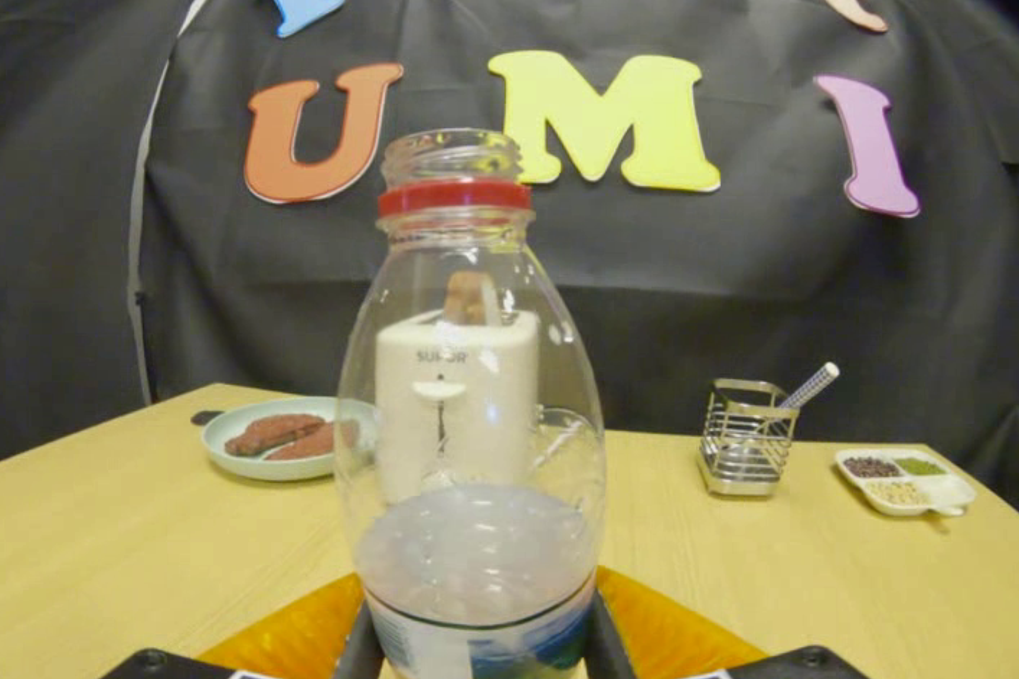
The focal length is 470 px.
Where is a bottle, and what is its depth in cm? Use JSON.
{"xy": [470, 472], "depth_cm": 9.0}
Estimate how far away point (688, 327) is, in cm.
57.2
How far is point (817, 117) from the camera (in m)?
0.456
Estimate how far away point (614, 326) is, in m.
0.594
